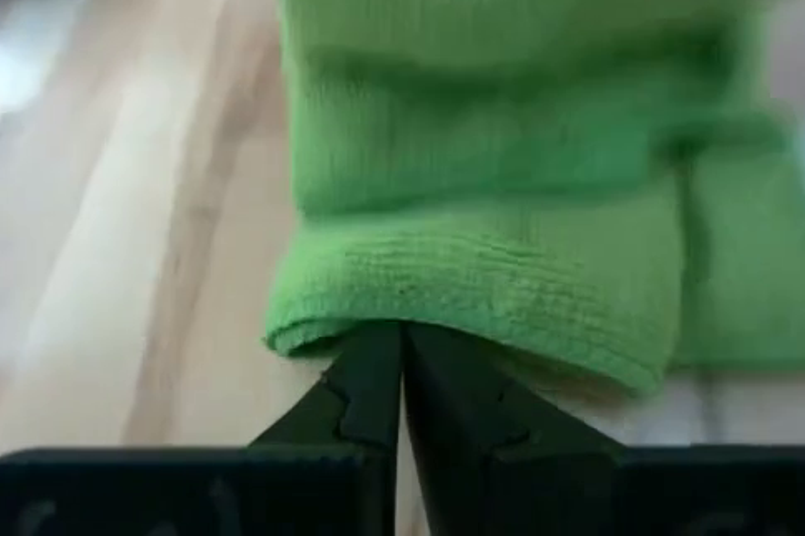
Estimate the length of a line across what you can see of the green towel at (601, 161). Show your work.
Real size ≈ 10.4 cm
Edges: (292, 157), (797, 165)
Apparent size = sqrt((797 - 292)^2 + (165 - 157)^2) = 505 px
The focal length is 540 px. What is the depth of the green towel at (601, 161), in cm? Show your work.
Depth = focal length * real size / apparent size = 540 * 10.4 / 505 = 11.1 cm
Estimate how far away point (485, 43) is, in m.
0.103
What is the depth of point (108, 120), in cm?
19.4
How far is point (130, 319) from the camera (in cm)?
15.2
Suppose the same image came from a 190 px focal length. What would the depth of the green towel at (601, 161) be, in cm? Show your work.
Depth = focal length * real size / apparent size = 190 * 10.4 / 505 = 3.9 cm
